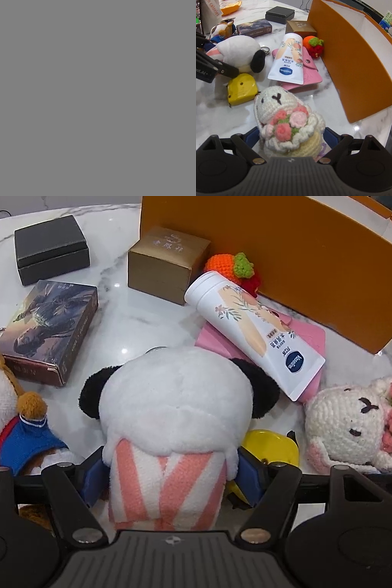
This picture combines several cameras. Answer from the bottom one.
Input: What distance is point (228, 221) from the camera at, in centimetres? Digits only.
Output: 22.1
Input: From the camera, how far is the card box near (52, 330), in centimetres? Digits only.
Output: 18.1
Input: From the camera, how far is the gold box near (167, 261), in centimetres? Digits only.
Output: 21.4
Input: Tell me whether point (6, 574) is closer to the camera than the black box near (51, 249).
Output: Yes.
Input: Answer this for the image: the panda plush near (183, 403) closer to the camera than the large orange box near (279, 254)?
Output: Yes.
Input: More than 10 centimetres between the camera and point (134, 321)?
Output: Yes.
